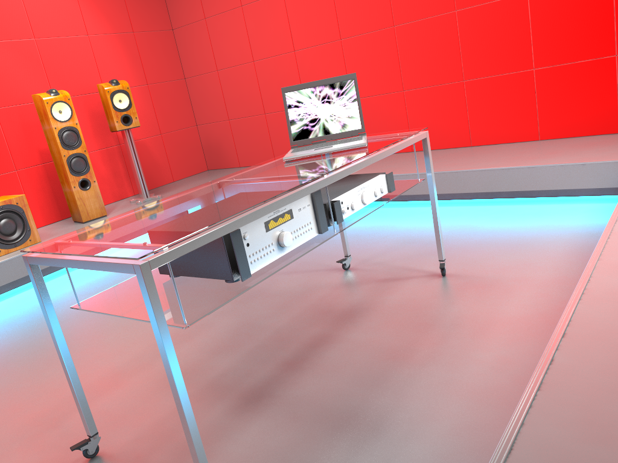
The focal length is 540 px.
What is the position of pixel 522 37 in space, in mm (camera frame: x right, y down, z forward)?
(1468, -1339, 3682)

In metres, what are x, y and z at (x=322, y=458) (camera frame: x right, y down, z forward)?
(0.04, 0.62, 1.46)

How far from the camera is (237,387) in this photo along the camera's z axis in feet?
6.25

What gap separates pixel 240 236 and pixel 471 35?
312 cm

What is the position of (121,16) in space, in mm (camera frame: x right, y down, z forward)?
(-1782, -2045, 5088)

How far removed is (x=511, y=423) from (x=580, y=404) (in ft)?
0.50

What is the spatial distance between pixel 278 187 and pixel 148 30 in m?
4.39

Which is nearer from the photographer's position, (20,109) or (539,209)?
(539,209)

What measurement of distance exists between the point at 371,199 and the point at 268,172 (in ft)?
1.32

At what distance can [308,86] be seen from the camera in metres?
2.37

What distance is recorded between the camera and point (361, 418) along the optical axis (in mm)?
1597

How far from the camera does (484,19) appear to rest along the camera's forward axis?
12.4 feet

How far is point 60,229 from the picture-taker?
4.23 m

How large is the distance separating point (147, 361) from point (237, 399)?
60cm

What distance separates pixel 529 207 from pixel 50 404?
107 inches

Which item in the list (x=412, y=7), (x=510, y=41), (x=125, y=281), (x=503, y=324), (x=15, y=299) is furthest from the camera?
(x=412, y=7)

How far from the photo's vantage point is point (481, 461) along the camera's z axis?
1339mm

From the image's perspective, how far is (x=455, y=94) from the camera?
4.08 metres

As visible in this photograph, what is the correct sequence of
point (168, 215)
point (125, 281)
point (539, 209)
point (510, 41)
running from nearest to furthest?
point (168, 215)
point (125, 281)
point (539, 209)
point (510, 41)

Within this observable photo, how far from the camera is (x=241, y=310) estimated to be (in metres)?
2.58

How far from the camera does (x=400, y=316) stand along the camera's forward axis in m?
2.18

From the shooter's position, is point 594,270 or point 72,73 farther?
point 72,73

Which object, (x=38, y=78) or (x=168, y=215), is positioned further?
(x=38, y=78)
